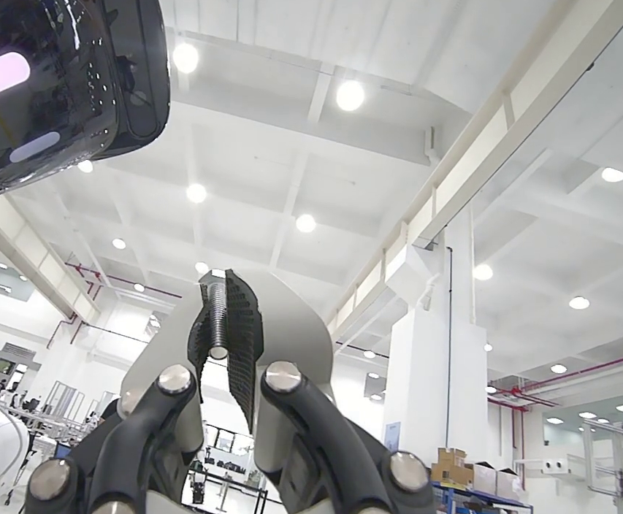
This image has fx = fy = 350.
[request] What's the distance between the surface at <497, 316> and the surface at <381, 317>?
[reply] Approximately 203 centimeters
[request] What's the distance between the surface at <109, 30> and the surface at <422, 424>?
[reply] Approximately 489 centimeters
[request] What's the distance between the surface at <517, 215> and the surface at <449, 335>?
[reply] Approximately 180 centimeters
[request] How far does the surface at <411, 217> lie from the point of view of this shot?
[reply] Approximately 508 centimeters
